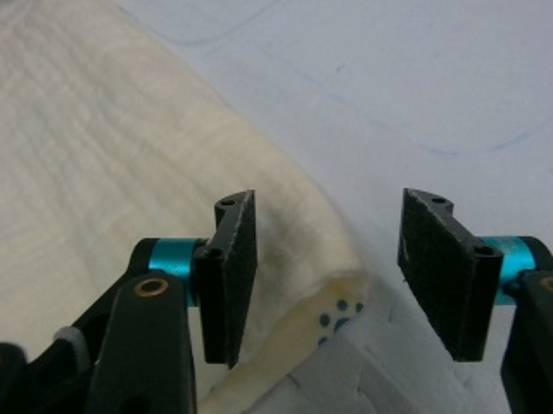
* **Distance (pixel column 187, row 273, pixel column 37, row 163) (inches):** 5
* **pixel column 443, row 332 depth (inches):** 3
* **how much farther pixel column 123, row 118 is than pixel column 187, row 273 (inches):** 4
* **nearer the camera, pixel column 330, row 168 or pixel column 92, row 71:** pixel column 330, row 168
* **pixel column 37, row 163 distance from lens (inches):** 7
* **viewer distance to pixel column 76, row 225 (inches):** 6
